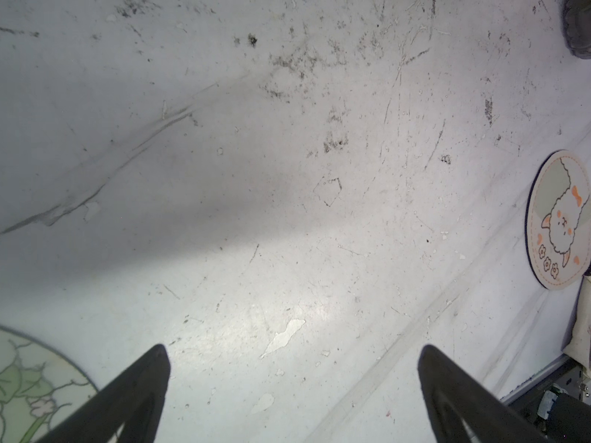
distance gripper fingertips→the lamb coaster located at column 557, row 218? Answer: approx 42.5 cm
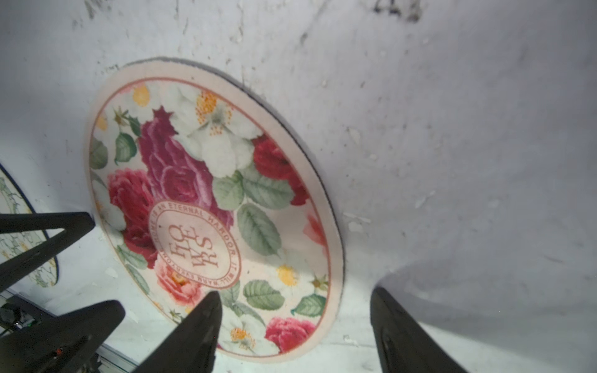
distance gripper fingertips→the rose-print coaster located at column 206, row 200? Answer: approx 6.7 cm
